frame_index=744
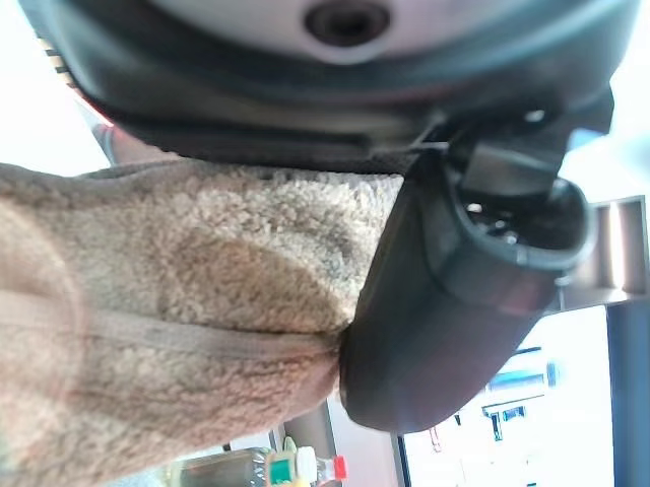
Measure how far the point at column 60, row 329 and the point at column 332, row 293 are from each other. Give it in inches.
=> It comes to 2.6 inches.
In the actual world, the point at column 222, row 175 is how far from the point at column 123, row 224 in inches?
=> ~1.1 inches
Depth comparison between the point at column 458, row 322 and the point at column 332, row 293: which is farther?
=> The point at column 332, row 293 is the more distant one.
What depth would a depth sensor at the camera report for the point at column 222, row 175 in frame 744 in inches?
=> Maybe 3.0 inches.
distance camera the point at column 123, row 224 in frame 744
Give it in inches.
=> Roughly 3.0 inches.
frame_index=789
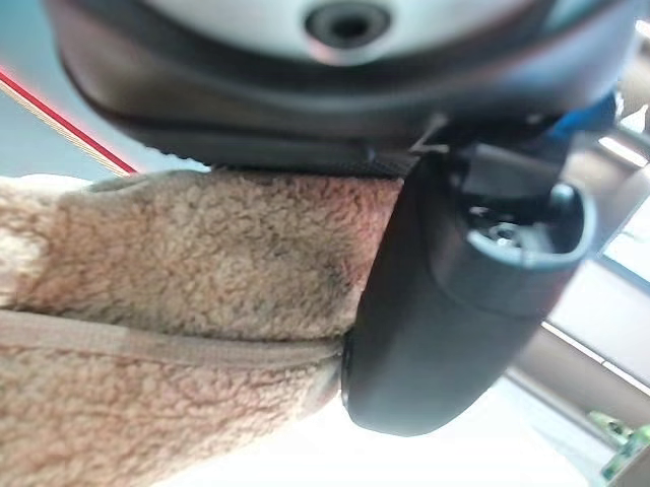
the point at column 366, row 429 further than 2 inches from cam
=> Yep
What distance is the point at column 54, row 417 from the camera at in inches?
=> 2.8 inches, roughly.
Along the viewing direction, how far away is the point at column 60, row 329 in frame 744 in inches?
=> The point at column 60, row 329 in frame 744 sits about 2.8 inches away.
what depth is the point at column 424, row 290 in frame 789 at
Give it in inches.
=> Its depth is about 2.4 inches.
